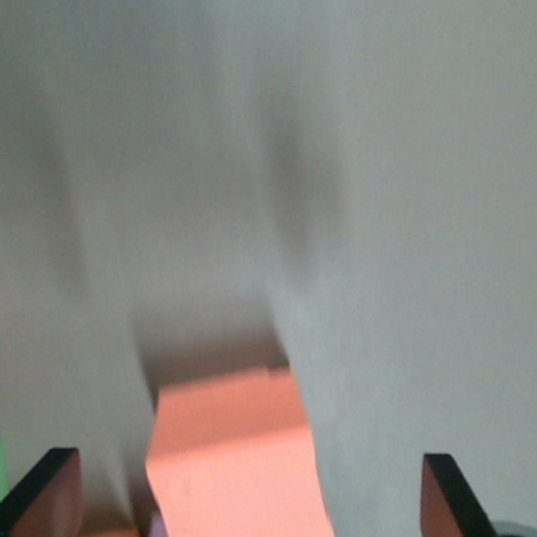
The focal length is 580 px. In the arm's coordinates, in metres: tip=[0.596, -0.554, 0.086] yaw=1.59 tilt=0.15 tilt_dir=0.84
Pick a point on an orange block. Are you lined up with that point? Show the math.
Orange block: at (232, 467)
Where the gripper would land: (248, 438)
Offset right in the image ≈ -0.006 m
Offset up in the image ≈ -0.007 m
Image right, in the arm's axes = (cos(yaw), sin(yaw)) = (cos(1.59), sin(1.59)) = (-0.019, 1.000)
Image up, in the arm's axes = (-sin(yaw), cos(yaw)) = (-1.000, -0.019)
Move = offset right × image right + offset up × image up = -0.006 × (-0.019, 1.000) + (-0.007) × (-1.000, -0.019) = (0.007, -0.006) m
Goal = tip + move = (0.596, -0.554) + (0.007, -0.006) = (0.603, -0.560) m
Length of the move = √(0.007² + (-0.006)²) = 0.009 m
Lined up (within 0.02 m)? 0.009 < 0.02, so yes
